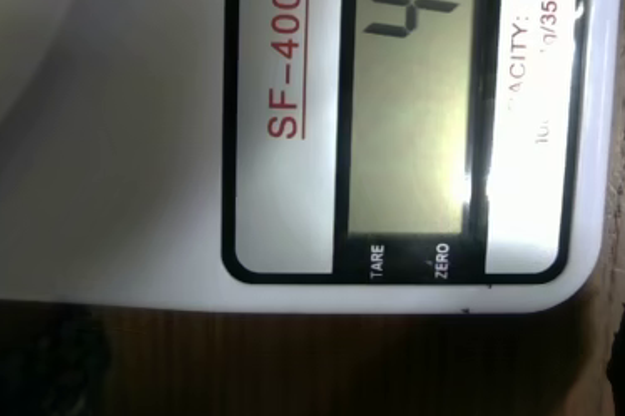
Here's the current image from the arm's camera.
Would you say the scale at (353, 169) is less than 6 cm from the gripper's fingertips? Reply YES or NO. YES
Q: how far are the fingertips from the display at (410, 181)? 3.0 cm
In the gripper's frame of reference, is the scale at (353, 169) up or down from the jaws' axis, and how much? 3.0 cm up
